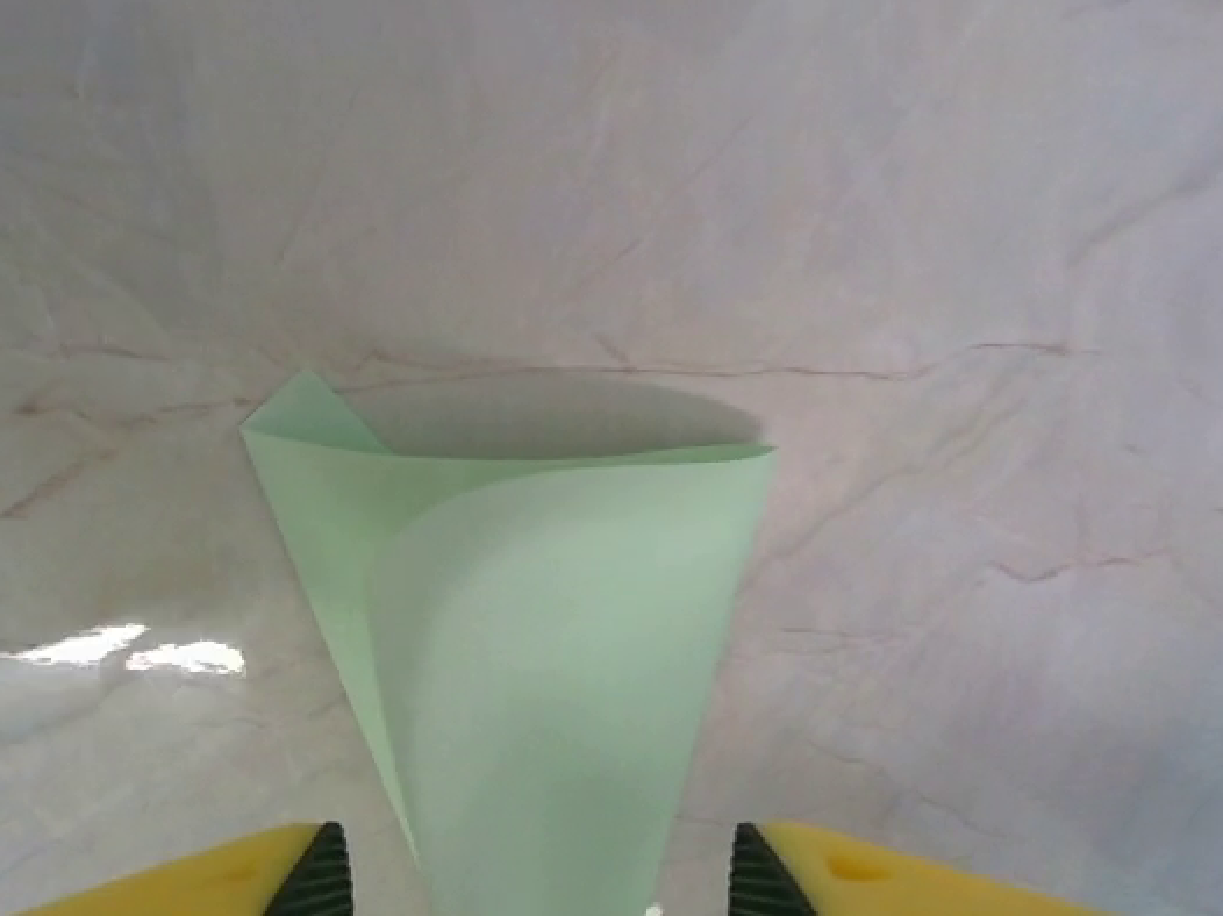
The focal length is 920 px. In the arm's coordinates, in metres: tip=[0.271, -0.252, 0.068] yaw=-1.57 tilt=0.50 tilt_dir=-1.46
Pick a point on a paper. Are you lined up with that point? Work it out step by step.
Paper: pixel (526, 614)
Going straight down, the gripper lands at: (379, 657)
Gap right in the picture ≈ 0.023 m
Gap up in the picture ≈ 0.002 m
Picture right, in the arm's axes = (cos(yaw), sin(yaw)) = (cos(-1.57), sin(-1.57)) = (0.001, -1.000)
Picture up, in the arm's axes = (-sin(yaw), cos(yaw)) = (1.000, 0.001)
Move = gap right × picture right + gap up × picture up = 0.023 × (0.001, -1.000) + 0.002 × (1.000, 0.001) = (0.002, -0.023) m
Goal = tip + move = (0.271, -0.252) + (0.002, -0.023) = (0.273, -0.275) m
Distance to move = √(0.002² + (-0.023)²) = 0.023 m
Lined up (within 0.02 m)? 0.023 ≥ 0.02, so no
